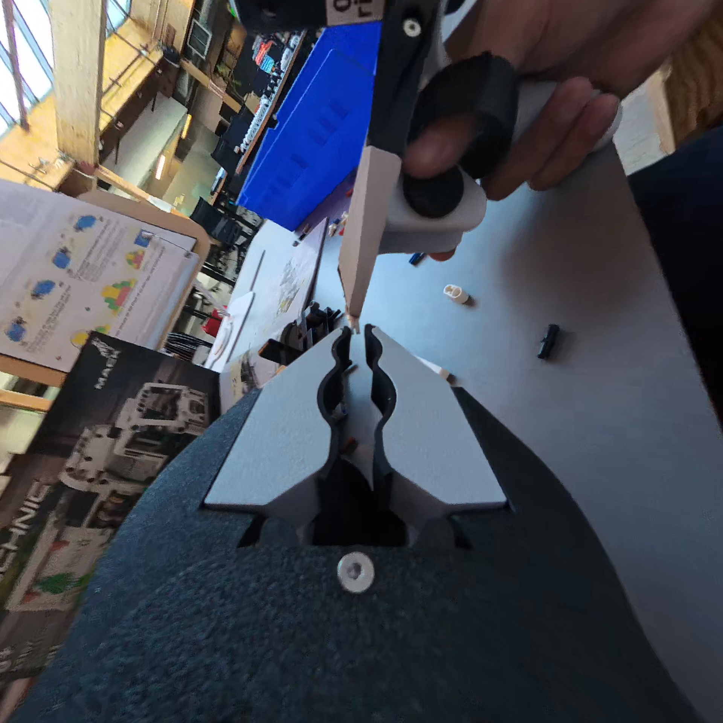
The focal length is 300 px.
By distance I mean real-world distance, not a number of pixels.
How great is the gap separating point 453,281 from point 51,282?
2.107 feet

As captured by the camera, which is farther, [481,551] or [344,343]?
[344,343]

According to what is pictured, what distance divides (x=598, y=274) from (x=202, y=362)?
4392mm

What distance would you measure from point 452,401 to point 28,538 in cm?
47.4

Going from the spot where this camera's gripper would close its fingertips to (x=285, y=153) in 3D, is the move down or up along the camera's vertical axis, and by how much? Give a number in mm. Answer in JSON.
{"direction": "up", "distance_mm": 275}

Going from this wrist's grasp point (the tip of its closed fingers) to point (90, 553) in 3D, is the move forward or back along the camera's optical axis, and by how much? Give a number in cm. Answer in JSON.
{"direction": "forward", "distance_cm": 19.3}

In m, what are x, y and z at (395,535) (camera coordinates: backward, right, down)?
(-0.166, 0.018, 0.095)

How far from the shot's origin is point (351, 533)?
174mm

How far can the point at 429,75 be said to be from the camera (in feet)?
0.39

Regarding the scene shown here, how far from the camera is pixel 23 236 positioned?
1.662 ft

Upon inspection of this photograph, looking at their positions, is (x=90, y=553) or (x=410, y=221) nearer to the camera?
(x=410, y=221)

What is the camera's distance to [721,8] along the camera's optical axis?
0.49m

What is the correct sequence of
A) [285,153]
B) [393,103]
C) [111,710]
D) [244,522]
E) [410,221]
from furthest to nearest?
[285,153]
[410,221]
[393,103]
[244,522]
[111,710]

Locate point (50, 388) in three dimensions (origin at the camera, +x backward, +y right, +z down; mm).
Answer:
(-4932, -5055, 432)

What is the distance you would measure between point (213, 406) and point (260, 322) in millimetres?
149

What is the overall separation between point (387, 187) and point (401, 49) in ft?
0.14

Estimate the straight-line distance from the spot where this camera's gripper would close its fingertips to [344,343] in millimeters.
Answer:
29

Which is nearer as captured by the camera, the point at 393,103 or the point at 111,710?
the point at 111,710

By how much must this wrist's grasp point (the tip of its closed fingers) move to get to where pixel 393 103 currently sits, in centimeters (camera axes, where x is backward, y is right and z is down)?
(4.3, 1.1, -7.9)

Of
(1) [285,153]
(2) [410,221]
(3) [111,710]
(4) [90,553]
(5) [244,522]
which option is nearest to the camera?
(3) [111,710]

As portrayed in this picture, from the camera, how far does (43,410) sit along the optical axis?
452.9cm

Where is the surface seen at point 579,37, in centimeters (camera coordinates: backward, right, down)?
(-12.0, 8.6, -12.8)

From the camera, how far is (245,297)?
25.75 inches

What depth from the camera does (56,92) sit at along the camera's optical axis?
15.392ft

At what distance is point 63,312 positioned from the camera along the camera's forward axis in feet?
1.60

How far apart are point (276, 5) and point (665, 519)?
26.9 cm

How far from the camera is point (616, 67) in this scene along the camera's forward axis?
13.3 cm
